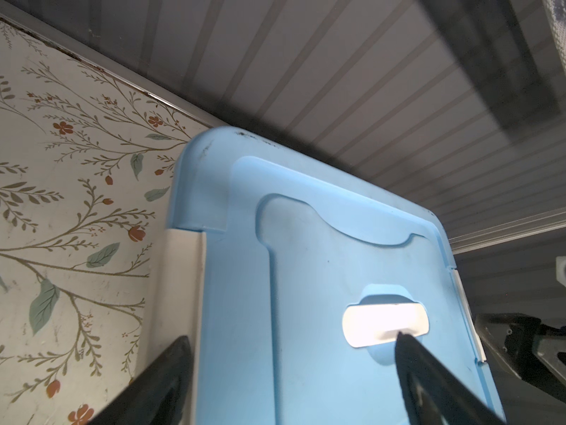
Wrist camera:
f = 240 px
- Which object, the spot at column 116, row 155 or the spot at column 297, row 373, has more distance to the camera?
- The spot at column 116, row 155
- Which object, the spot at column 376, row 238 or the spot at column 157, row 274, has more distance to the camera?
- The spot at column 376, row 238
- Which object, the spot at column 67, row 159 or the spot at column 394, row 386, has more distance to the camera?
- The spot at column 67, row 159
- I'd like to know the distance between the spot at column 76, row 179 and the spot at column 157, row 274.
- 0.222m
